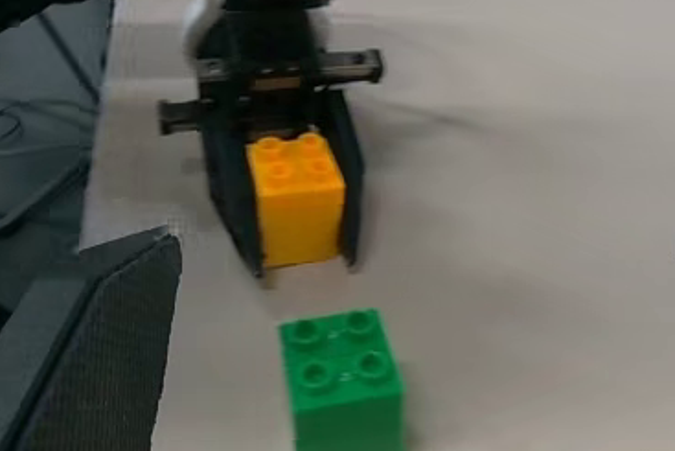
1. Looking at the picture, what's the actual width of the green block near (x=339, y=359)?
3.0 cm.
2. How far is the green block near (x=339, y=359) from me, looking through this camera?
20.1 cm.
